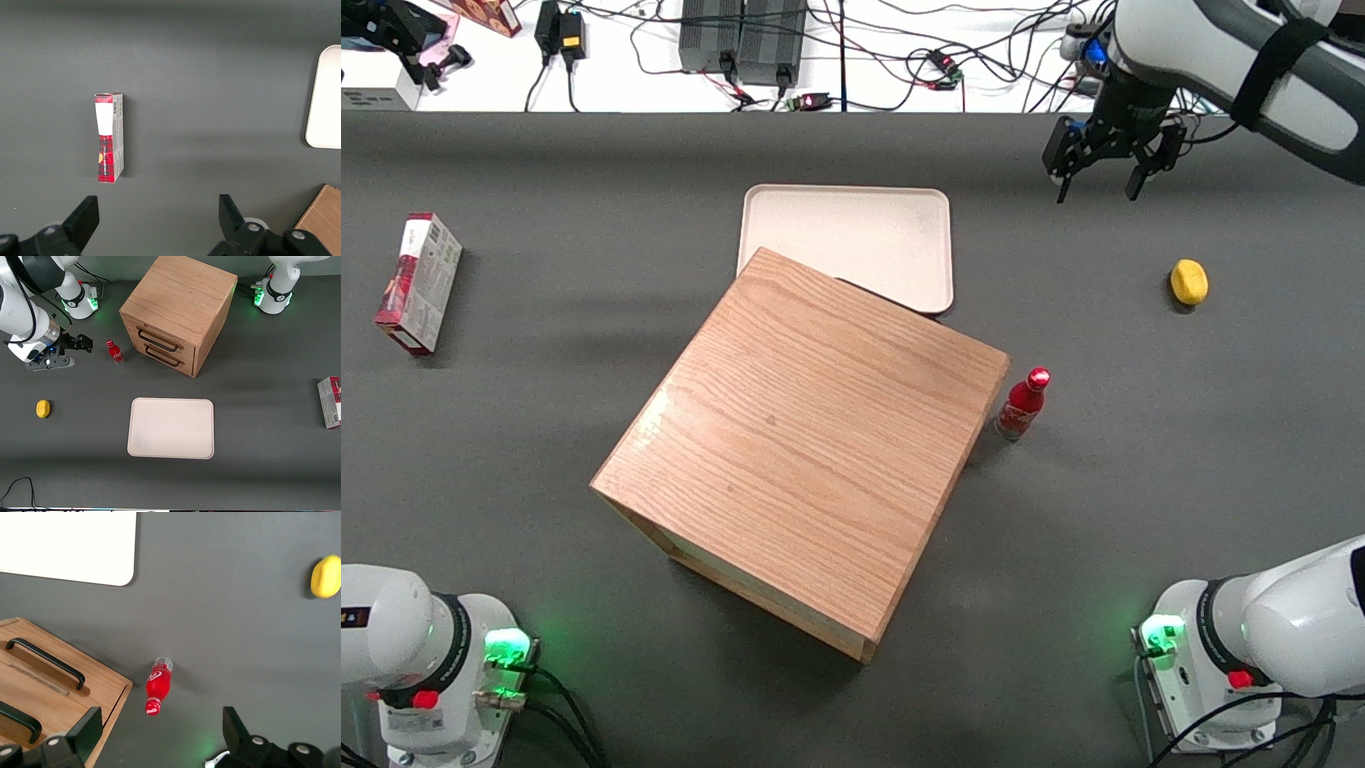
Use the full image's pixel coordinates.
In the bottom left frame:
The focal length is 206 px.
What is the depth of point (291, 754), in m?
0.09
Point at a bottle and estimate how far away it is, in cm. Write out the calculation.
Position in the image: (158, 685)
Edges: (146, 683), (169, 689)
Size in the image = sqrt((169 - 146)^2 + (689 - 683)^2) = 24 px
Physical size: about 5.2 cm
Depth = focal length * physical size / size in the image = 206 * 5.2 / 24 = 44.6 cm
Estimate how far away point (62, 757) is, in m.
0.08
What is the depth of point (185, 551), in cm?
45.3
